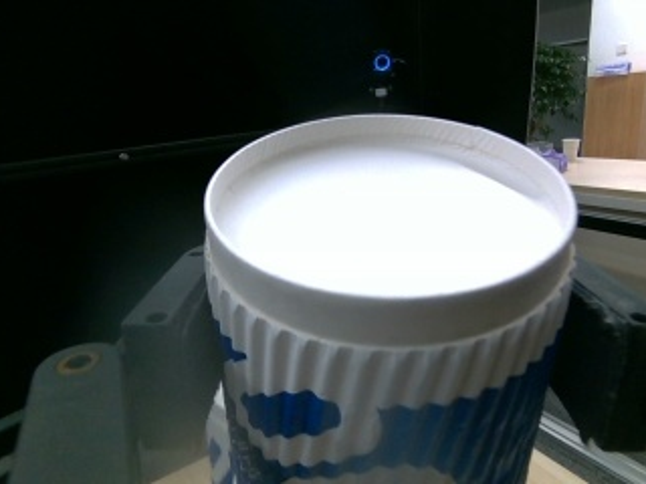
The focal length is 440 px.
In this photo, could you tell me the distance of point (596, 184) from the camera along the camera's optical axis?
5.141ft

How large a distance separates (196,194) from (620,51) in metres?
5.382

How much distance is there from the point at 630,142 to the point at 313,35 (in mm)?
4698

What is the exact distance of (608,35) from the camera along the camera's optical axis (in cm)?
479.9

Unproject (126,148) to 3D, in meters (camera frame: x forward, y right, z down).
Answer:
(1.202, -0.534, -0.255)

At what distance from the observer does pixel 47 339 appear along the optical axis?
1.192 meters

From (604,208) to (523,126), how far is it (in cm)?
41.3

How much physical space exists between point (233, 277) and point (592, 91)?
606.8 cm

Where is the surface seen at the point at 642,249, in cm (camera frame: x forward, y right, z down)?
(144.5, 108.6, 2.4)

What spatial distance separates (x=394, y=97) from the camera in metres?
1.656

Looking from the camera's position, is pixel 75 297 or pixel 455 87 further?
pixel 455 87

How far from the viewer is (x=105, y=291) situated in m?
1.237

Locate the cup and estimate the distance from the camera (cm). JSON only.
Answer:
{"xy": [392, 303], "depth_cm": 5.5}

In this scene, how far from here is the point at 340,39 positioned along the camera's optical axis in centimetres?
149.3

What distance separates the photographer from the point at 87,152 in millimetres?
1163

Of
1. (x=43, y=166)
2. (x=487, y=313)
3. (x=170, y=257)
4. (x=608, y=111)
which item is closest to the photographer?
(x=487, y=313)

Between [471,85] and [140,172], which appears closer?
[140,172]

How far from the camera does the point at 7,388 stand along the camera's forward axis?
1.177 meters
